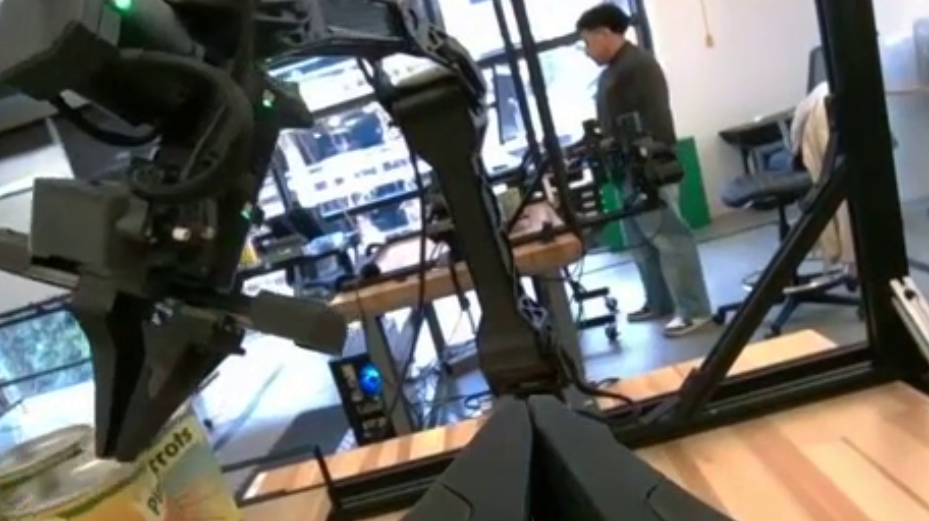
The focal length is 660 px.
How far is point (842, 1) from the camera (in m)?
0.575
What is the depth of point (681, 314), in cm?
323.4
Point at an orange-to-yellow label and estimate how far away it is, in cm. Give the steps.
Position in the image: (182, 458)
Edges: (170, 501), (223, 478)
Span in pixels = √((223 - 170)² + (501 - 478)²) = 58 px
Real span ≈ 3.4 cm
Depth = focal length · real span / span in pixels = 660 · 3.4 / 58 = 38.7 cm
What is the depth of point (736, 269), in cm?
354.5
